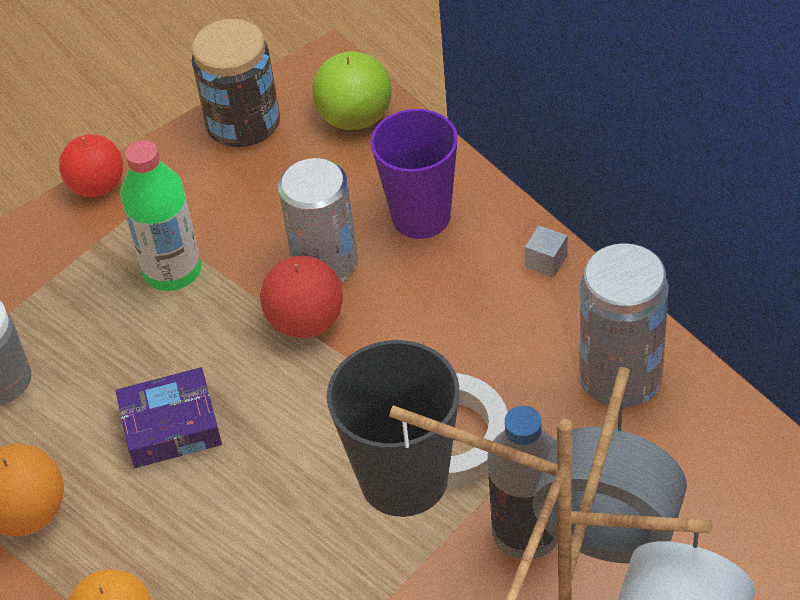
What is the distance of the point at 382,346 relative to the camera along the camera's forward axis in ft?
3.959

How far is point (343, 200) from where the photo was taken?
169.7 centimetres

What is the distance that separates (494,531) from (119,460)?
0.359 meters

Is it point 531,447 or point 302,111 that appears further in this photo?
point 302,111

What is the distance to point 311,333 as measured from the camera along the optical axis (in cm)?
170.4

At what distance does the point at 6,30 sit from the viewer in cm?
340.3

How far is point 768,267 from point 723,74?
226 mm

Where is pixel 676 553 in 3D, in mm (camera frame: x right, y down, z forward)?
(173, 159, 1127)

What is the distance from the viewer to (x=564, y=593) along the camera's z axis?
121.8 cm

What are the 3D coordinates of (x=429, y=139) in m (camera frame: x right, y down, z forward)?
(0.029, -0.159, 1.784)

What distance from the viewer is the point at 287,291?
168.3cm

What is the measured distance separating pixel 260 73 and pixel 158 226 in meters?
0.223

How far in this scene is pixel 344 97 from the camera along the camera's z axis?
185.3 centimetres

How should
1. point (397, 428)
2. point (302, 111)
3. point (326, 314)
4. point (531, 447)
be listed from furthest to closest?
point (302, 111) > point (326, 314) > point (531, 447) > point (397, 428)

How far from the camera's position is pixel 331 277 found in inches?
66.96

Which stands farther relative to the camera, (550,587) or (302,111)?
(302,111)

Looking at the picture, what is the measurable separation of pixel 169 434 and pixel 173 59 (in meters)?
1.787
